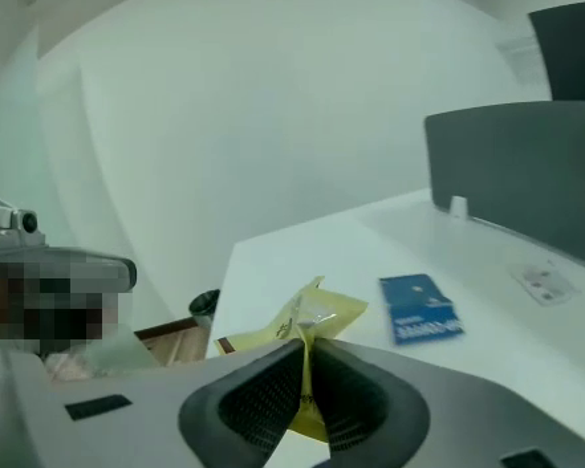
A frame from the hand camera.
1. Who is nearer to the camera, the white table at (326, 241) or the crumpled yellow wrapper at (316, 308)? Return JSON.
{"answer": "crumpled yellow wrapper"}
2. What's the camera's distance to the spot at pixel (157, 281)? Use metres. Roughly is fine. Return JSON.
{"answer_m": 1.32}
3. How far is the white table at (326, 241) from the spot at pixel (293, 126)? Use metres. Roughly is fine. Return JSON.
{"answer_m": 0.99}
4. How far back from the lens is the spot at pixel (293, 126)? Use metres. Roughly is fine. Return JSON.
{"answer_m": 1.18}
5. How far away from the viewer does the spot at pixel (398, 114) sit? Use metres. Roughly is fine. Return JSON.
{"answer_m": 1.24}
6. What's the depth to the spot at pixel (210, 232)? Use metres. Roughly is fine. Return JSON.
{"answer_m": 1.29}
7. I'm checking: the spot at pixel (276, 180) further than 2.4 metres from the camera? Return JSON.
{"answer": false}
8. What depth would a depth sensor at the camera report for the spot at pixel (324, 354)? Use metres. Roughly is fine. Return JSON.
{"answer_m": 0.09}
